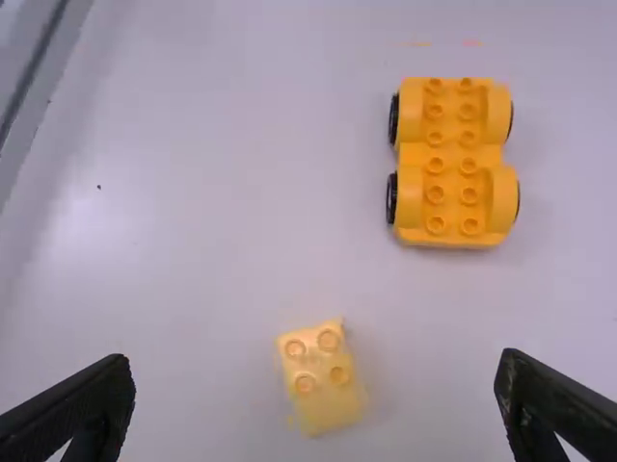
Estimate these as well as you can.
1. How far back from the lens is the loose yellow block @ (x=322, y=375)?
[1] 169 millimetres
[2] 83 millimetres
1
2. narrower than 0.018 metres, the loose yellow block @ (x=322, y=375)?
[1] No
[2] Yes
1
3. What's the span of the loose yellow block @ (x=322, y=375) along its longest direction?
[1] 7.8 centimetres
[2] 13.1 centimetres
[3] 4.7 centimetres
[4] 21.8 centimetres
3
